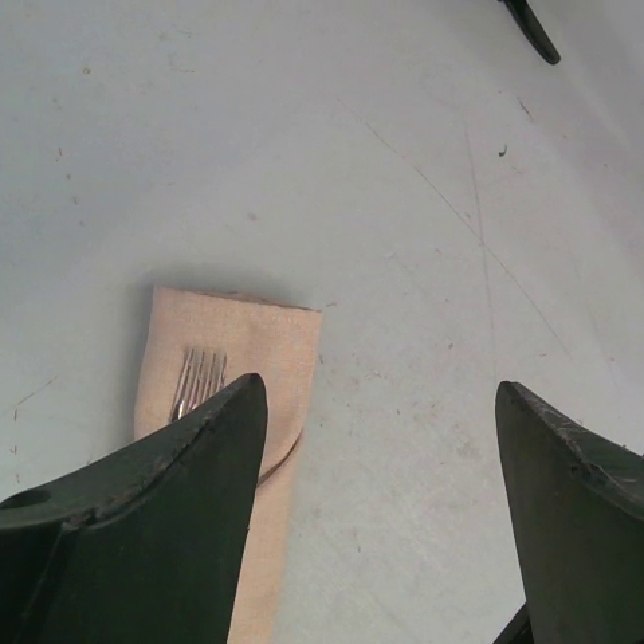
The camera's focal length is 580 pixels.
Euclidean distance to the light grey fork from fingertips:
20.6cm.
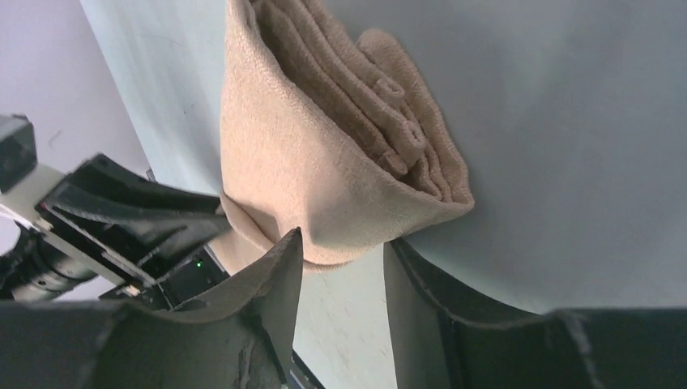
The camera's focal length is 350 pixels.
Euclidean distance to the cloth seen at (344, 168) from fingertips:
3.9cm.
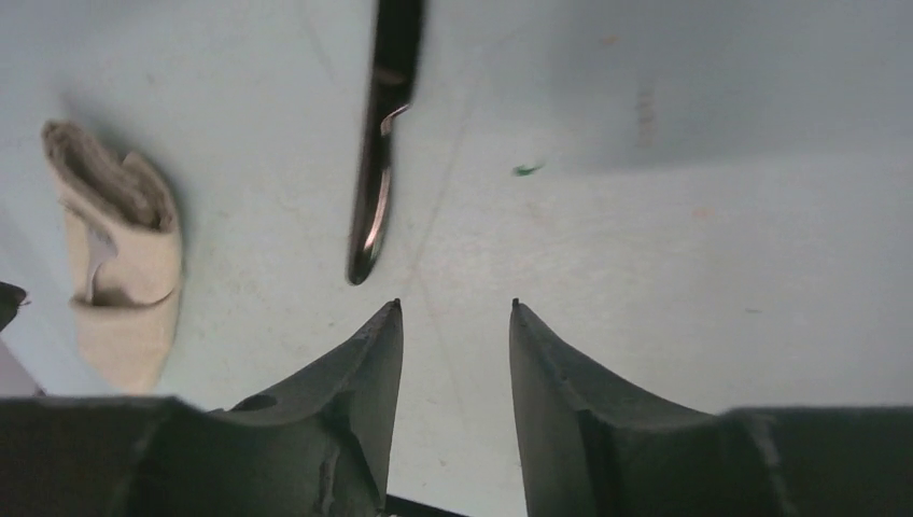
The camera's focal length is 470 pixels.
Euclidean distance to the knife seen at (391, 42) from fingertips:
10.3cm.
